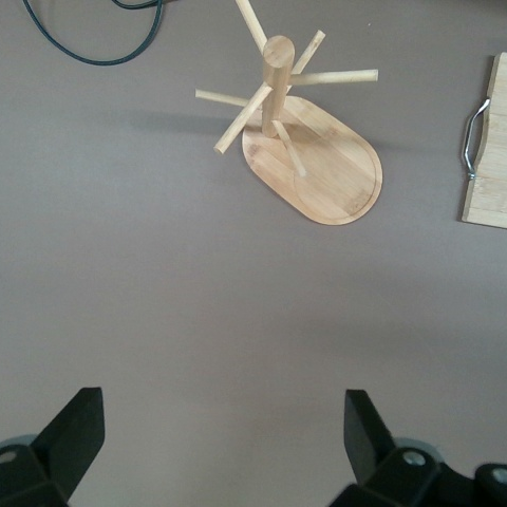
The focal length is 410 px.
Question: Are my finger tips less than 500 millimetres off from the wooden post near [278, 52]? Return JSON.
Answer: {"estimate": true}

